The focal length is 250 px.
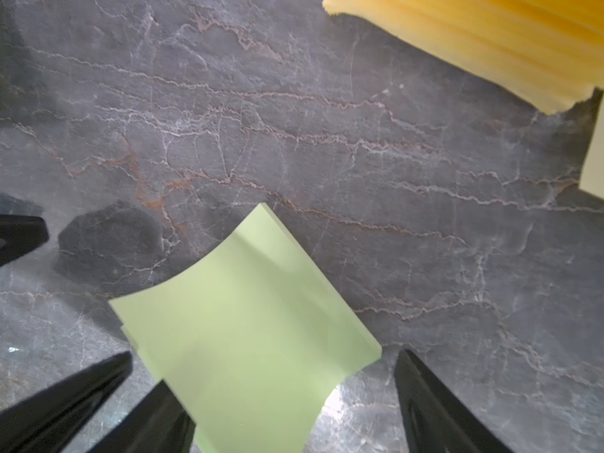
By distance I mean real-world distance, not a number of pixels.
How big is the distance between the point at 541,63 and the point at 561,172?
0.134ft

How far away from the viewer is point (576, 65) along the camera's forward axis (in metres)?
0.087

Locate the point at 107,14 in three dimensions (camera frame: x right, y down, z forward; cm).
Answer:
(-10.1, -10.3, 12.8)

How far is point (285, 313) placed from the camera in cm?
12.0

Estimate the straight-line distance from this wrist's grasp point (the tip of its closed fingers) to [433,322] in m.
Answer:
0.061

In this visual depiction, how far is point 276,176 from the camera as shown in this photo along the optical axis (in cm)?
11.9

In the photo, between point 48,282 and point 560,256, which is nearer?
point 560,256

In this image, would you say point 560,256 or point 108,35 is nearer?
point 560,256

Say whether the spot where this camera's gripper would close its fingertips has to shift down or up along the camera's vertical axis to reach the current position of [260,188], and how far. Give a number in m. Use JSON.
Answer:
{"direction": "up", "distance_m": 0.065}

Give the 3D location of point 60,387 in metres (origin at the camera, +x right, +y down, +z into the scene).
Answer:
(-0.082, 0.051, 0.087)

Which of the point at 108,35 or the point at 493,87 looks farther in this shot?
the point at 108,35

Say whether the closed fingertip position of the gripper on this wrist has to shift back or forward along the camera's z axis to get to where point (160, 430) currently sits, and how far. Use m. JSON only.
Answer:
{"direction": "back", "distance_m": 0.025}

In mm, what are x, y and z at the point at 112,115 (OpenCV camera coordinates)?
(-99, -54, 130)

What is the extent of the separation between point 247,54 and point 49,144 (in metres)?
0.119

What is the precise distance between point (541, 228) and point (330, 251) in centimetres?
8.5

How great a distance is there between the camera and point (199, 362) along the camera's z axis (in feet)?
0.386

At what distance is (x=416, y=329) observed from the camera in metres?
0.114

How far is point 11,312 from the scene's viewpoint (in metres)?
0.145

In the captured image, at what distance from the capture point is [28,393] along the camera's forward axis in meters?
0.146

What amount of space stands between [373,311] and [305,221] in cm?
4.8

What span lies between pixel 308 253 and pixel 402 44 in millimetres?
94

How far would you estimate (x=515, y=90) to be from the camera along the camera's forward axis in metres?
0.097

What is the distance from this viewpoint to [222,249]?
124 millimetres

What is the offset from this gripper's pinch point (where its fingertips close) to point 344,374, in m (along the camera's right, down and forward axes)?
(0.021, 0.015, 0.023)

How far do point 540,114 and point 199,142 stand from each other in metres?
0.148
